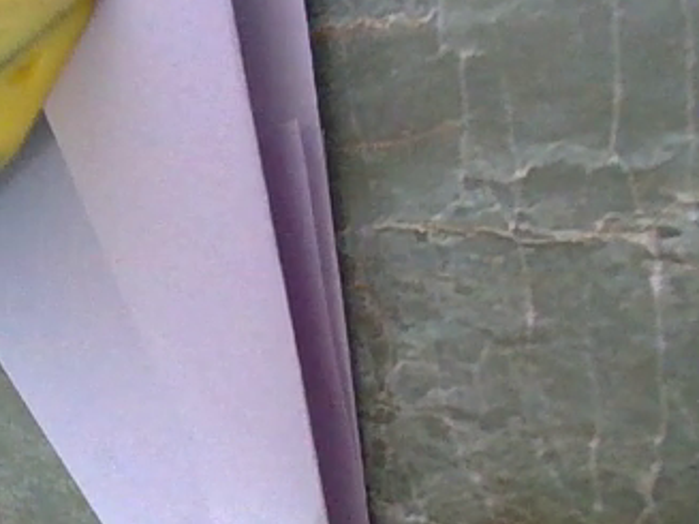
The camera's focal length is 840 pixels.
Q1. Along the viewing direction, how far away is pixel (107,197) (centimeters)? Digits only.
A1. 11

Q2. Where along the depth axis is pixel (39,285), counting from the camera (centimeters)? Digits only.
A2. 13

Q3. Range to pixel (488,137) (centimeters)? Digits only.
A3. 8

